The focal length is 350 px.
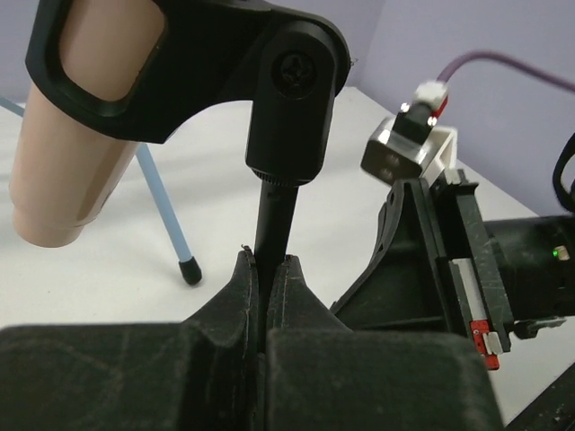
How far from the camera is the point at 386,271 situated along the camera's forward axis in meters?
0.18

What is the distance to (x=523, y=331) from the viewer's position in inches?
7.26

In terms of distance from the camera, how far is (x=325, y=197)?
52.3 centimetres

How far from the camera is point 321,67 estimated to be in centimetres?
8.3

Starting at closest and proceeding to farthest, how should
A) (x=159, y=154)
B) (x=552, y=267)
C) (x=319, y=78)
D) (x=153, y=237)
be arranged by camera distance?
(x=319, y=78) < (x=552, y=267) < (x=153, y=237) < (x=159, y=154)

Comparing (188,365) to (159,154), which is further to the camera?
(159,154)

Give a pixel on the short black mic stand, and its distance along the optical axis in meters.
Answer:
(274, 211), 0.111 meters

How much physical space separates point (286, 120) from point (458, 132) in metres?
0.75

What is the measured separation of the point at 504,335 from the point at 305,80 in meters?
0.14

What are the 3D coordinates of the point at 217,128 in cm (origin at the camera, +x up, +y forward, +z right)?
(15.9, 61.5, -12.6)

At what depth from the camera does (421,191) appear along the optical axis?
19.0 centimetres

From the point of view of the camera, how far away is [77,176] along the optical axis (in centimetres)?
10.2

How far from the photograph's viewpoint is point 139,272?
0.37m

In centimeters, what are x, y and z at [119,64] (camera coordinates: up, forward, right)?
(3.6, 8.0, -3.9)

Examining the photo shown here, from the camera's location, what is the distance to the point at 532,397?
1.130 feet

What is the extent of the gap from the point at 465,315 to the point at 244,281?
0.11 m

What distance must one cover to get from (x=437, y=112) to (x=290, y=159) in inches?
6.51

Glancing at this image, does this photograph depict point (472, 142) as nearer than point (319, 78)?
No
